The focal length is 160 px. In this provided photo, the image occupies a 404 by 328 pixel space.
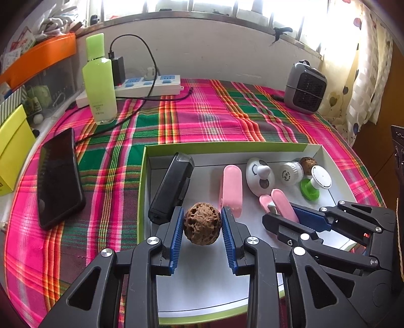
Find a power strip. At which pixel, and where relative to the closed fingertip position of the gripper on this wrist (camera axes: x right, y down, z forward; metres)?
(149, 86), offset (-0.107, -0.209, 0.140)

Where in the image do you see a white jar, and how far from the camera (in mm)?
[291, 173], 154 mm

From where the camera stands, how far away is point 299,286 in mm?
42

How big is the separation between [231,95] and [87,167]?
0.327m

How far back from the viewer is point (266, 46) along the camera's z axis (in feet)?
1.240

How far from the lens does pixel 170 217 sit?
0.113 m

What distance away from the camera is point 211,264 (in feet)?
0.364

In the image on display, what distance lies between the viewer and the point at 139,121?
8.82 inches

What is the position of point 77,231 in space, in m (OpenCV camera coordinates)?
(-0.124, 0.059, 0.110)

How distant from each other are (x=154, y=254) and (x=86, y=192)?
4.94 inches

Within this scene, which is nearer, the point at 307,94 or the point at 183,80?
the point at 307,94

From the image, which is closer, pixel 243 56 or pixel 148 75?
pixel 148 75

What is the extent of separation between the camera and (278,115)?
0.297 metres

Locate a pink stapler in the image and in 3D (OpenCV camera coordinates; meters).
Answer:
(231, 187), at (0.026, 0.014, 0.134)

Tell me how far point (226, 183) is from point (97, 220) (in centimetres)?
13.0

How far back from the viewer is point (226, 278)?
10.4 cm

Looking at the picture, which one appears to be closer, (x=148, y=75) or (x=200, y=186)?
(x=200, y=186)

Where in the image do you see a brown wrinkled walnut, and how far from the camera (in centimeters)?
(201, 224), 10.0 centimeters

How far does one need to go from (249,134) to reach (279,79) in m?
0.460

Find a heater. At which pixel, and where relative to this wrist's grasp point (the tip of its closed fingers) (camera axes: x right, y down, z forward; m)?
[305, 91], offset (0.261, -0.236, 0.157)

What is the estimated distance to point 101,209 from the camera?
0.426 feet

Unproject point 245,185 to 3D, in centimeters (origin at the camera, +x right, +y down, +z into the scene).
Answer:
(4.8, 1.5, 16.4)

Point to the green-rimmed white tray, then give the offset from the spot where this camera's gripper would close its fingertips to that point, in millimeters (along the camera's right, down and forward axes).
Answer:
[227, 146], offset (27, -60, 27)
